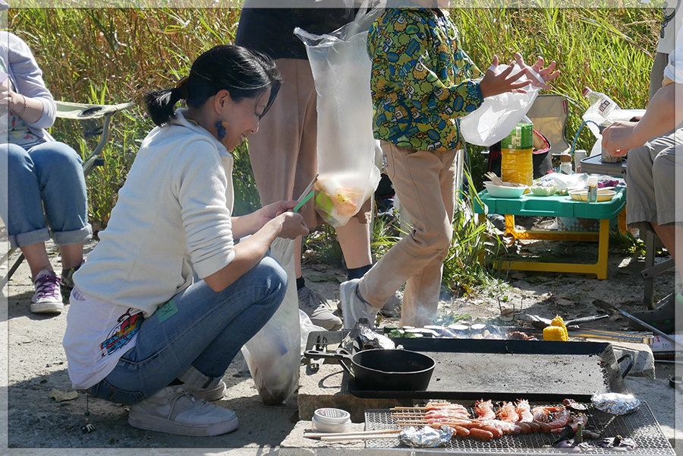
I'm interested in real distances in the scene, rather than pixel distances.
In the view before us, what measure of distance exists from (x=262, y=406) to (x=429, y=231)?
3.53ft

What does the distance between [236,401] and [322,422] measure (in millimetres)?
734

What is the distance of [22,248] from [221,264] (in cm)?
220

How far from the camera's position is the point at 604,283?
482cm

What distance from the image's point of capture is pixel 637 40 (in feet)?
23.3

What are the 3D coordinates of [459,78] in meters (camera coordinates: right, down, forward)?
(0.54, -0.68, 3.55)

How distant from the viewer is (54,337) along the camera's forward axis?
3895 mm

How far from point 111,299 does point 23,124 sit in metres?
2.11

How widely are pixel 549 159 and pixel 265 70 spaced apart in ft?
11.0

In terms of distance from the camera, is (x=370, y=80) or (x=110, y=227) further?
(x=370, y=80)

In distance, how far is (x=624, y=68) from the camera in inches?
247

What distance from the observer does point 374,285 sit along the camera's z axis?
3.67 metres

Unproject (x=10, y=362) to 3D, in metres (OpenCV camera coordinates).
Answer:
(-1.51, 0.61, 3.55)

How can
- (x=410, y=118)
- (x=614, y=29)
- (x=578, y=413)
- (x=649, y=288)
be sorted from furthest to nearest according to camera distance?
(x=614, y=29) > (x=649, y=288) > (x=410, y=118) > (x=578, y=413)

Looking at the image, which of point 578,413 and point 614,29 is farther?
point 614,29

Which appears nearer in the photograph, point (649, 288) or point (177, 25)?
point (649, 288)

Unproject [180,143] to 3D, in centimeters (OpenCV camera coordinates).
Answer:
(-54, -29, 263)

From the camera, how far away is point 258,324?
2906 millimetres

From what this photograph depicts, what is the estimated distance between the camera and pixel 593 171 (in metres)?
4.40

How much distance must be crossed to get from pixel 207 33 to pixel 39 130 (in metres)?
2.39

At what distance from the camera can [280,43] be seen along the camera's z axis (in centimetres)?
405

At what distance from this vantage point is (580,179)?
5094 mm

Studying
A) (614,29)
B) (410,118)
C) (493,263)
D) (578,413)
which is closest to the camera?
(578,413)
